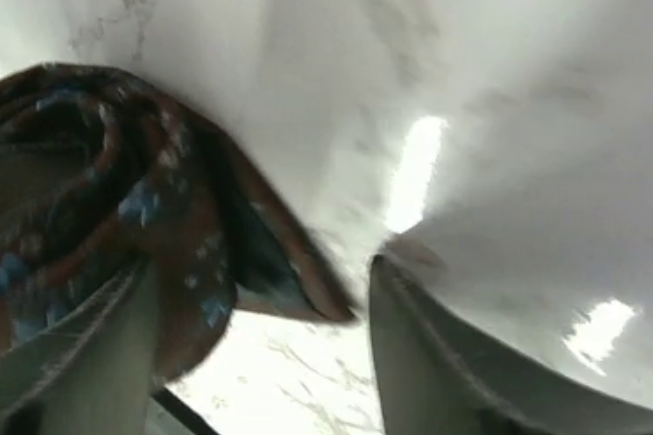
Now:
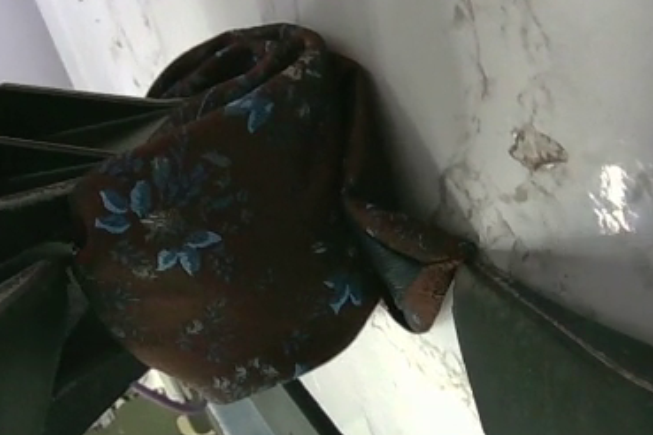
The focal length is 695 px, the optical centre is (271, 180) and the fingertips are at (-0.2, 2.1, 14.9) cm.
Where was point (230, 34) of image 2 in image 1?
[43, 70]
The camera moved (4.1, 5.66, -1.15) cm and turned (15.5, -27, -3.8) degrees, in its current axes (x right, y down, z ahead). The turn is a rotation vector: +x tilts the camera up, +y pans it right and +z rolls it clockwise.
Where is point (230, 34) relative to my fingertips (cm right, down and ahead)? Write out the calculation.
In image 1: (43, 70)
Lens distortion: small
Without the rotation = (43, 70) rotated by (-15.5, 27, 3.8) degrees = (382, 260)
Shift in y = 260 - 34 = 226 px
Pixels from centre = 260 - 180 = 80 px
Depth = (focal length * move down - pixels from centre * move ahead) / shift = (695 * 5.66 - 80 * (-1.15)) / 226 = (3933.7 - (-92)) / 226 = 4025.7 / 226 = 17.8 cm
Right of the camera = (x - centre x) * depth / focal length = (230 - 271) * 17.8 / 695 = -1.1 cm
Down from the camera = (y - centre y) * depth / focal length = (34 - 180) * 17.8 / 695 = -3.7 cm
Offset = (right, down, depth) - fingertips = (-1.1, -3.7, 17.8) - (-0.2, 2.1, 14.9) = (-0.9, -5.8, 2.9) cm
Would the fingertips close on that exact spot? no
